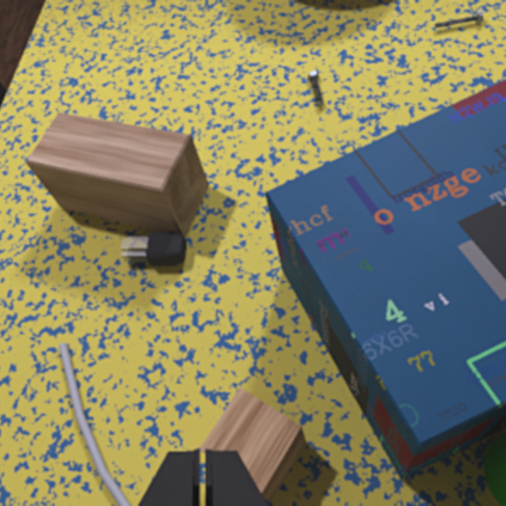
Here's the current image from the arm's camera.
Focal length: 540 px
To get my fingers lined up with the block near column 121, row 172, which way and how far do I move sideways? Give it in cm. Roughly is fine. Estimate: 4 centimetres left.
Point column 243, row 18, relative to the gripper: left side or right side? It's right for point column 243, row 18.
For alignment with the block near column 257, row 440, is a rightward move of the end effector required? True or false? true
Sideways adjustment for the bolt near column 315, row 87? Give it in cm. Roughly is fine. About 7 centimetres right.
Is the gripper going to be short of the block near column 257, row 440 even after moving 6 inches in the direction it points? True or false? false
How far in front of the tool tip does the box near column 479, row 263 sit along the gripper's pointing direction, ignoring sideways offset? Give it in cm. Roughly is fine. That'd be 6 centimetres.
